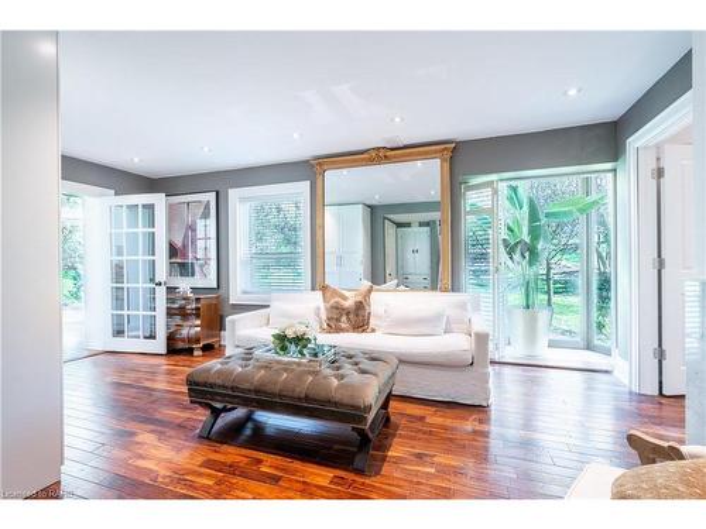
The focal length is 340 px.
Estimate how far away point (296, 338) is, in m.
2.291
